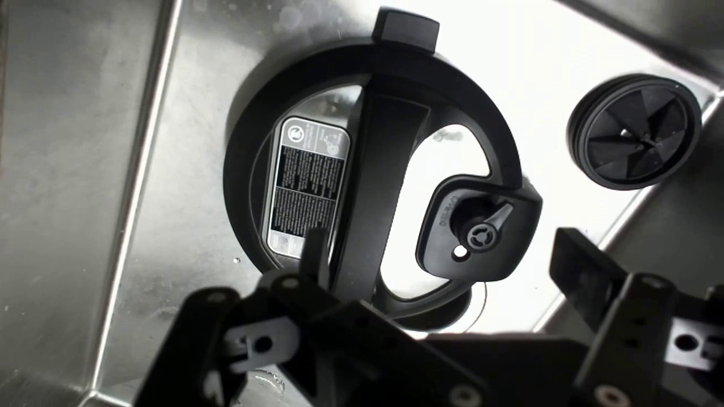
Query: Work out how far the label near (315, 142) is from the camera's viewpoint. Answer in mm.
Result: 279mm
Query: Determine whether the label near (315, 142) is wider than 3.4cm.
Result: yes
